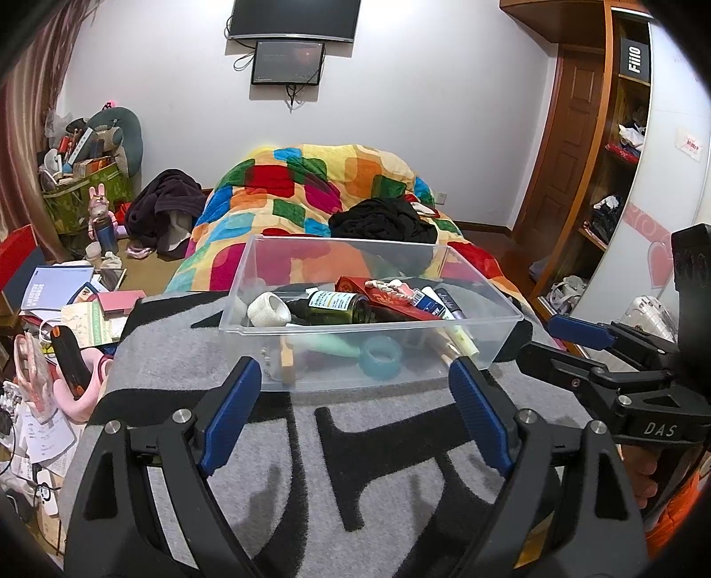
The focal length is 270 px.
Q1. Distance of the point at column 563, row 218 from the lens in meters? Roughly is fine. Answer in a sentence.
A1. The camera is 1.65 meters from the point at column 563, row 218.

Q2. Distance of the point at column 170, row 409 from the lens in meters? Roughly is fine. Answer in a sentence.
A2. The camera is 0.17 meters from the point at column 170, row 409.

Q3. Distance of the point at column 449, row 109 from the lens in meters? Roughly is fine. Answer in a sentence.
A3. The camera is 1.56 meters from the point at column 449, row 109.

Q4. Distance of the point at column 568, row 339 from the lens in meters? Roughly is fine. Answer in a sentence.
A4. The camera is 0.16 meters from the point at column 568, row 339.

